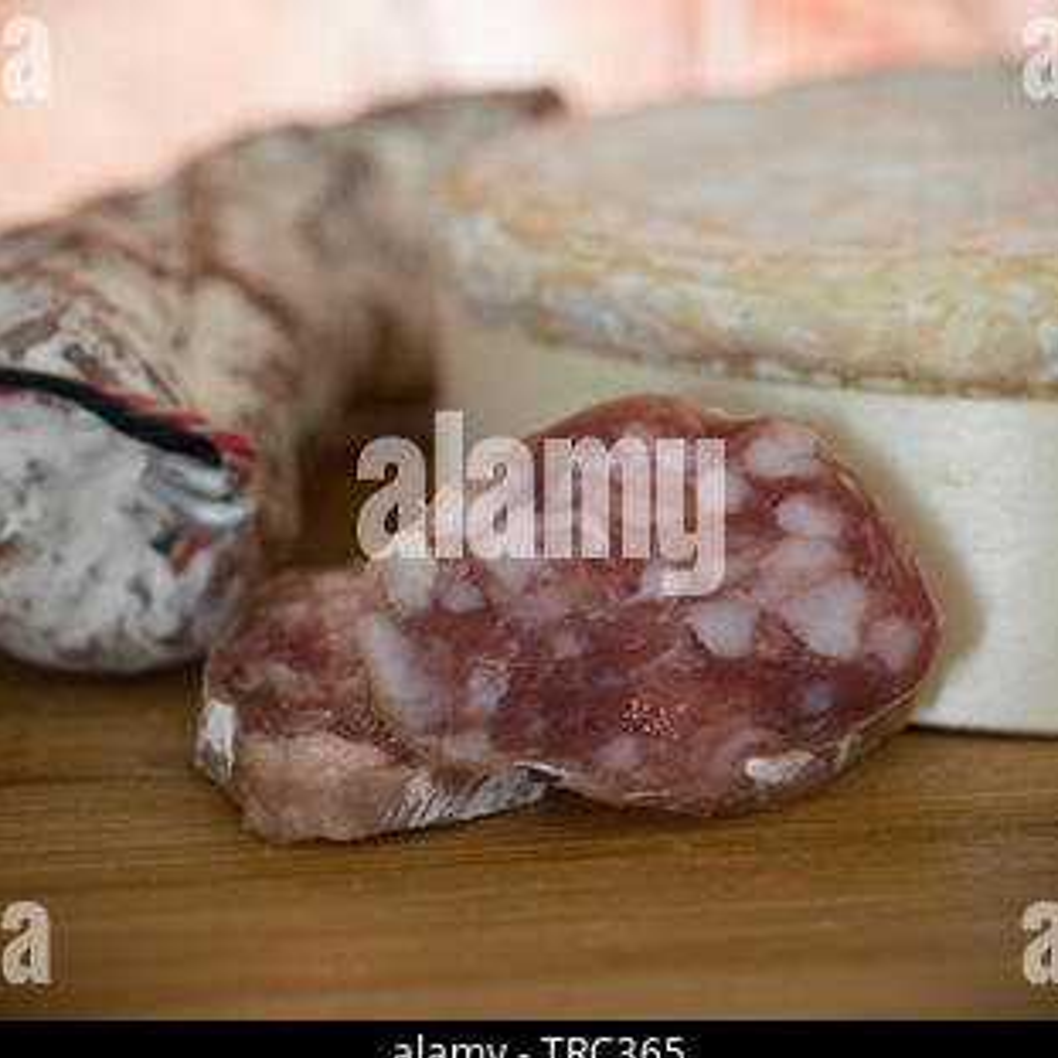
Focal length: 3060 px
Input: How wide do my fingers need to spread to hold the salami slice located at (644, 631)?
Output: about 5.5 cm
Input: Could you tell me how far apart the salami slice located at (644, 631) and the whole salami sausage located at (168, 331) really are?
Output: about 8.9 cm
